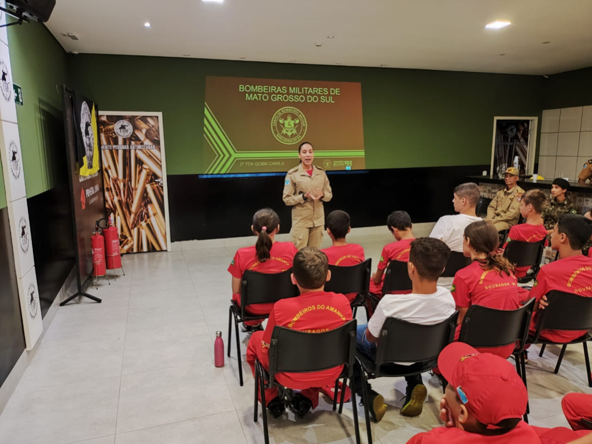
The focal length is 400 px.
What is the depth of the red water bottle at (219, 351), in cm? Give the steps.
Endpoints: (218, 330), (219, 367)
Actual size: about 27.2 cm
Apparent size = sqrt((219 - 218)^2 + (367 - 330)^2) = 37 px
Depth = focal length * actual size / apparent size = 400 * 27.2 / 37 = 294.1 cm
